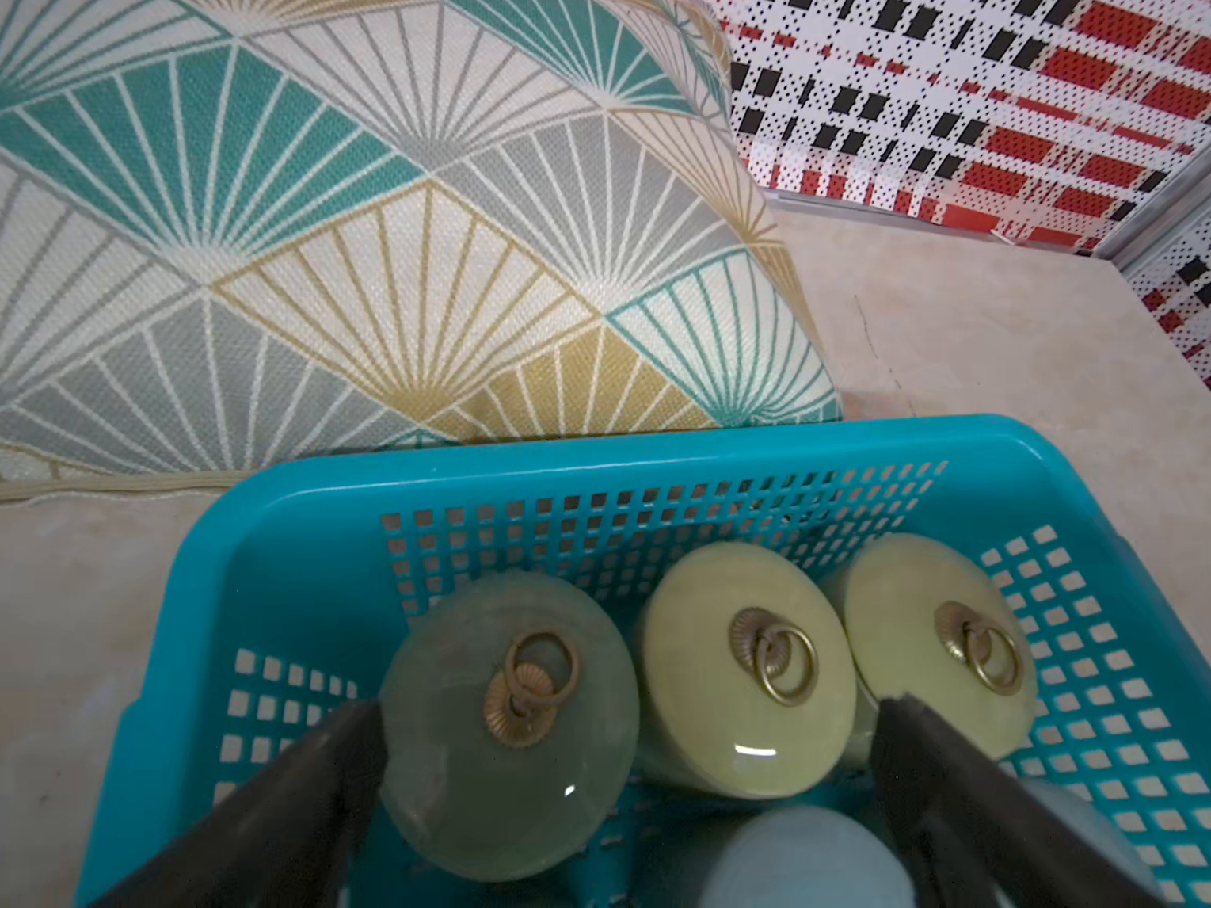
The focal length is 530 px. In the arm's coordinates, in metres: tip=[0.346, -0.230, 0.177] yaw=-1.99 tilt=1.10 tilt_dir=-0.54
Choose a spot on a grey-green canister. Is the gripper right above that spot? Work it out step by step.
Grey-green canister: at (507, 722)
Going straight down, the gripper lands at: (565, 768)
Error right in the picture ~ -0.017 m
Error up in the picture ~ 0.010 m
Picture right, in the arm's axes = (cos(yaw), sin(yaw)) = (cos(-1.99), sin(-1.99)) = (-0.407, -0.913)
Picture up, in the arm's axes = (-sin(yaw), cos(yaw)) = (0.913, -0.407)
Move = error right * picture right + error up * picture up = -0.017 * (-0.407, -0.913) + 0.010 * (0.913, -0.407) = (0.016, 0.011) m
Goal = tip + move = (0.346, -0.230) + (0.016, 0.011) = (0.362, -0.219) m
Distance to move = sqrt(0.016**2 + 0.011**2) = 0.019 m
Lined up (within 0.02 m)? 0.019 < 0.02, so yes
